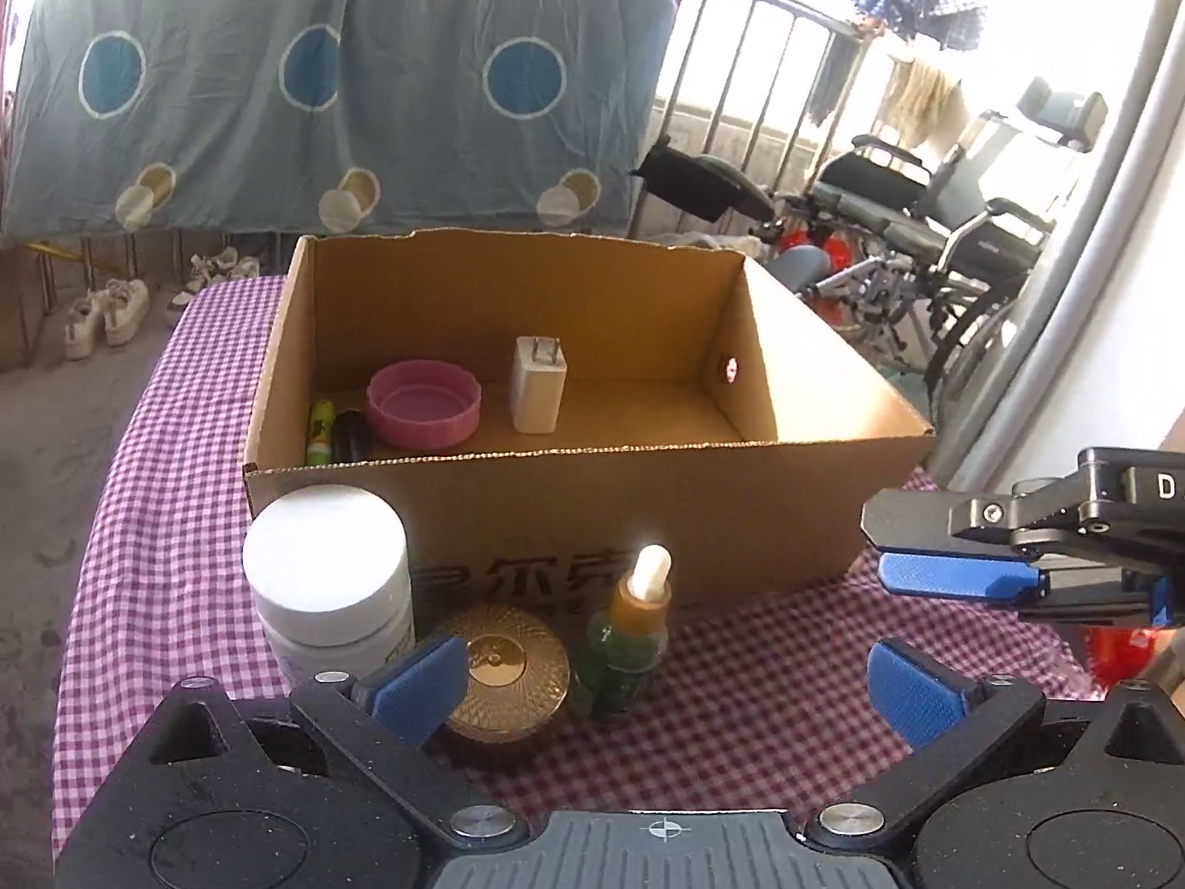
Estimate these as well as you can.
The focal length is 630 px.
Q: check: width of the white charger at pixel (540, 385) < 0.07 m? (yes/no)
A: yes
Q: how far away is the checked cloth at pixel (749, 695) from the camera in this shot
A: 11.1 in
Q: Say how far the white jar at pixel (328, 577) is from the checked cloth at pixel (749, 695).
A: 7.8 in
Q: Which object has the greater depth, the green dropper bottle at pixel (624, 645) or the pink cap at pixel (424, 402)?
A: the pink cap
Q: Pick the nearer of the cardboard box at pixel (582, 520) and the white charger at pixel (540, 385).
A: the cardboard box
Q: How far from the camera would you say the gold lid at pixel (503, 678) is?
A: 8.3 in
